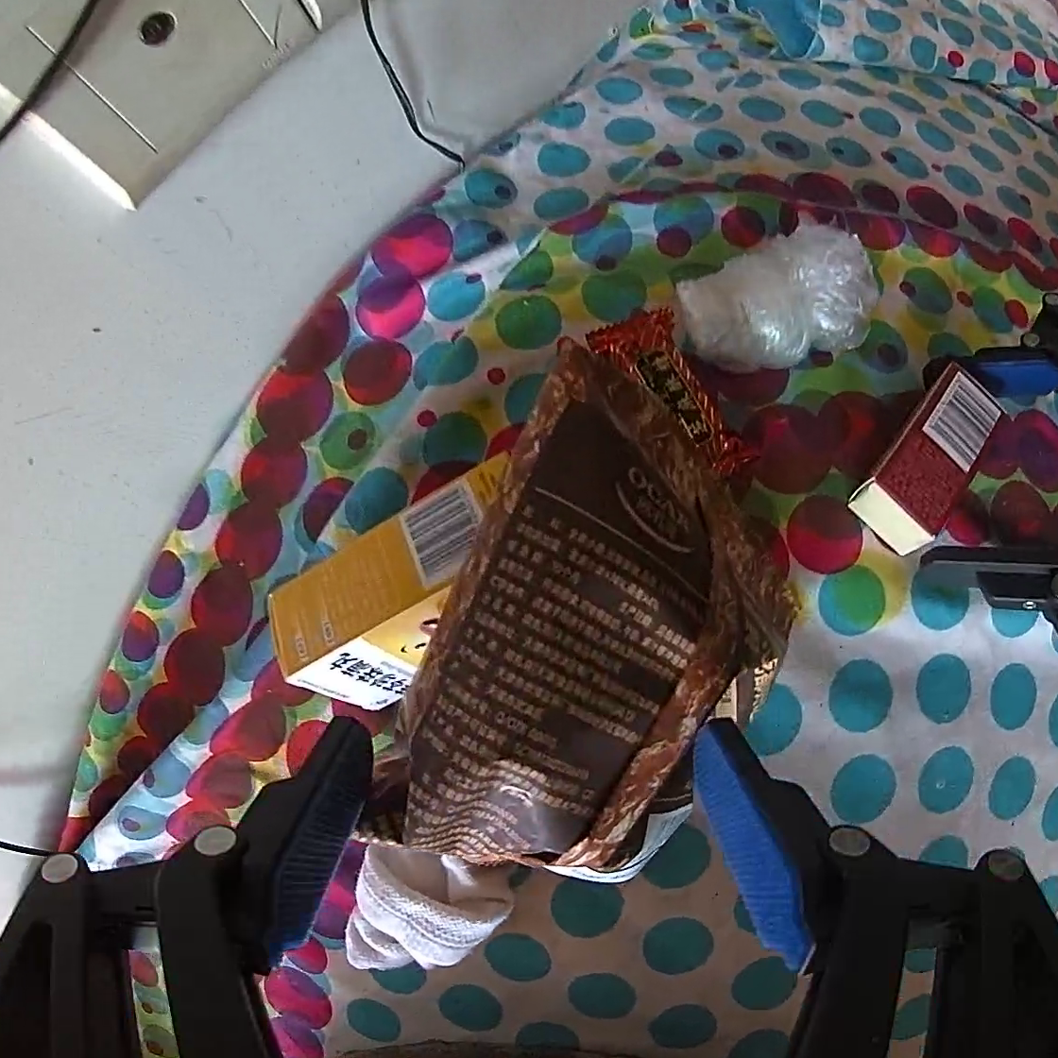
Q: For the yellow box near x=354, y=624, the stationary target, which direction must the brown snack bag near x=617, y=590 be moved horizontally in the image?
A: left
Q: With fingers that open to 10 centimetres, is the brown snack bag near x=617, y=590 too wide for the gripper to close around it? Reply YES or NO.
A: NO
